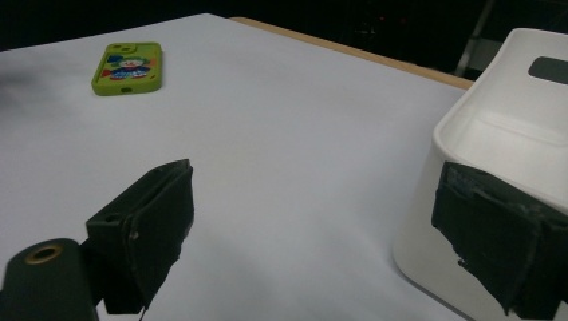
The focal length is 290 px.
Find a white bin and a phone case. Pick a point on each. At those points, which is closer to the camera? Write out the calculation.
White bin: at (509, 154), depth ≈ 27.8 cm
Phone case: at (126, 66), depth ≈ 37.5 cm
Compare the depths: 27.8 < 37.5
Closer to the camera: white bin
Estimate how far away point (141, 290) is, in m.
0.062
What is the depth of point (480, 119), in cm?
32.1
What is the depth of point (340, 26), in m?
1.530
